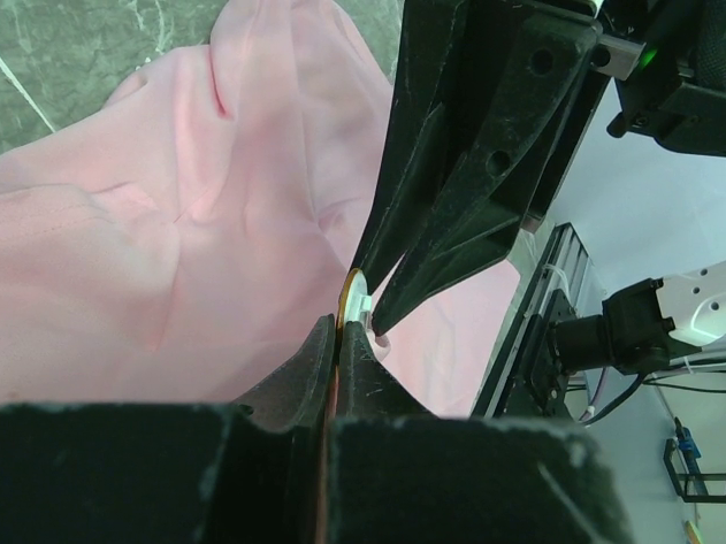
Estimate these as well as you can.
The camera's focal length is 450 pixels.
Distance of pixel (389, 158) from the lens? 6.7 inches.
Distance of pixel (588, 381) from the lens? 24.2 inches.
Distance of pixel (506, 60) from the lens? 5.8 inches.
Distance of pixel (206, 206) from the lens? 10.7 inches.
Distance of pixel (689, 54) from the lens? 6.1 inches.
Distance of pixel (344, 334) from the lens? 5.0 inches.
